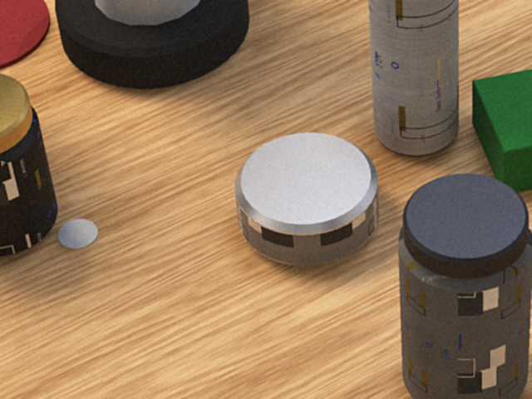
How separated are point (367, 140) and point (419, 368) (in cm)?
22.1

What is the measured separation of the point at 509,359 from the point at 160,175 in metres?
0.285

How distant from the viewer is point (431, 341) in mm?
943

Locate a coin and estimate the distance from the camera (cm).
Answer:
(77, 234), 110.6 cm

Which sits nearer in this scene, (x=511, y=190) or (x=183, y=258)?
(x=511, y=190)

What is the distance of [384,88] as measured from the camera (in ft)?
3.610

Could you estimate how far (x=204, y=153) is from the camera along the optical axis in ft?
3.776

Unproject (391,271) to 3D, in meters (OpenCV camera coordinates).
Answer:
(0.074, 0.042, 1.069)

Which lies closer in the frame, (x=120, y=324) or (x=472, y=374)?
(x=472, y=374)

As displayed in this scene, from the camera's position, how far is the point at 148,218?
1114mm

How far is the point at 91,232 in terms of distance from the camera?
3.630 feet

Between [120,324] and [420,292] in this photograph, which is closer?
[420,292]

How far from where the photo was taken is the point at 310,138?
1102 millimetres

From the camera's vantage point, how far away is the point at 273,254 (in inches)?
42.22

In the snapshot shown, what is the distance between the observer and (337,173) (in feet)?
3.541

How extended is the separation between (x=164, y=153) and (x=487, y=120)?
0.205 m

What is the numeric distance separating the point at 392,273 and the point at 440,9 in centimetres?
15.6

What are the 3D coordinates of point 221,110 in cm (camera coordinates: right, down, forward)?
(-2.9, -5.7, 117.8)
